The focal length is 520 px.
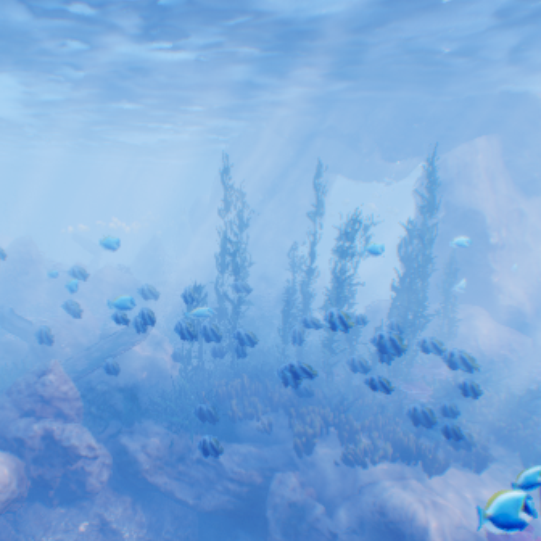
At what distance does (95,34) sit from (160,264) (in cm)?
2411

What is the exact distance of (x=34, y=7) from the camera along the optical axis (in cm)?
1700

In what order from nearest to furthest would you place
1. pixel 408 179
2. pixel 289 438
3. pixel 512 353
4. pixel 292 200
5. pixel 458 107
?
pixel 289 438 → pixel 512 353 → pixel 458 107 → pixel 292 200 → pixel 408 179

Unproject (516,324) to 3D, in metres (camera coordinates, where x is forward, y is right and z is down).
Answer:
(24.32, 10.40, 2.57)

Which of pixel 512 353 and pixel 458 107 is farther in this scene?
pixel 458 107

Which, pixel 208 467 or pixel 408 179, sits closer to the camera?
pixel 208 467

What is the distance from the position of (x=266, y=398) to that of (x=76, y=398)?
5999mm

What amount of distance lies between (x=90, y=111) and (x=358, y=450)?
2850cm

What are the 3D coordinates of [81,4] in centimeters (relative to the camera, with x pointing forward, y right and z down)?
(1678, -616, -839)

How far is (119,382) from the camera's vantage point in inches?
714

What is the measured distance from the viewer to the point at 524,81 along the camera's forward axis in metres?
24.8

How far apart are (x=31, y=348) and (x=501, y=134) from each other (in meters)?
23.6

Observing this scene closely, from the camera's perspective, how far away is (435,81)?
2499cm

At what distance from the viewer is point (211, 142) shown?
145 feet

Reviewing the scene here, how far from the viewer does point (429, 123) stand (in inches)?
1114

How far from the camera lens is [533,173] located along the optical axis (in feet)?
86.4

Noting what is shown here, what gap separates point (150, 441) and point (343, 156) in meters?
25.5

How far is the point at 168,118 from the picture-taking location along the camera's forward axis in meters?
34.6

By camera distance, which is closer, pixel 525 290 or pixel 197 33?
pixel 197 33

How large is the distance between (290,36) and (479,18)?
5861mm

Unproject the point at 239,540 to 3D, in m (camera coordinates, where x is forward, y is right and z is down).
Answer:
(12.87, -0.86, 7.14)

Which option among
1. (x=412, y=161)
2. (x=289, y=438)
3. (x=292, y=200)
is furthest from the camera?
(x=292, y=200)

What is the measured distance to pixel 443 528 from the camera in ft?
35.2
